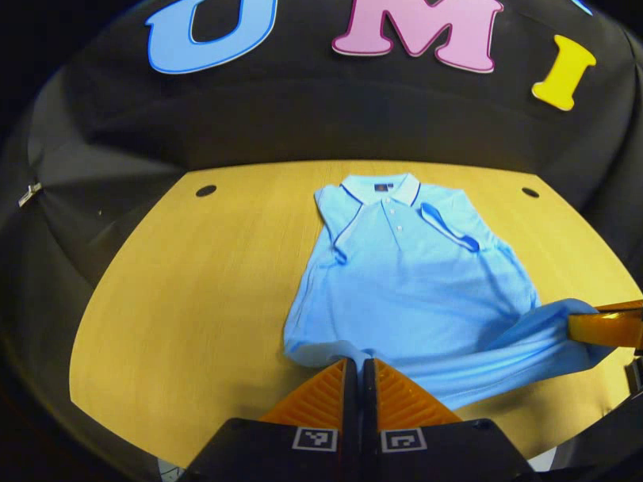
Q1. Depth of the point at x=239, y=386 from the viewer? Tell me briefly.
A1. Maybe 22.9 centimeters.

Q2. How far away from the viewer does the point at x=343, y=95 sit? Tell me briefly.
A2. 45.7 centimeters or so.

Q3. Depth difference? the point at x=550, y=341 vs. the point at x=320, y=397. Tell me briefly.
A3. Roughly 5.4 centimeters.

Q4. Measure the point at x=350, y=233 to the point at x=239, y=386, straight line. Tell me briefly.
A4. Just about 29.7 centimeters.

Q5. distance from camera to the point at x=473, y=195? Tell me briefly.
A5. Approximately 48.7 centimeters.

